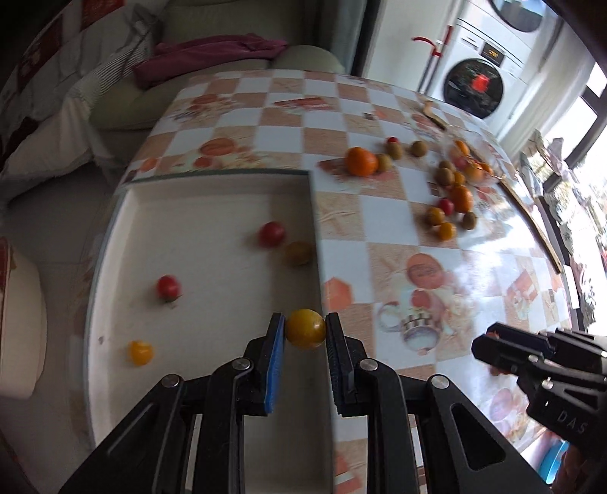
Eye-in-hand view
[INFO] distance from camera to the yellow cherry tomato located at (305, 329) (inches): 4
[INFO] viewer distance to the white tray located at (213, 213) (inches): 9
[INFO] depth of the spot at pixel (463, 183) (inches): 12
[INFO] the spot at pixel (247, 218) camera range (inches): 9
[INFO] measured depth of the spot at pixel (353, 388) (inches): 3
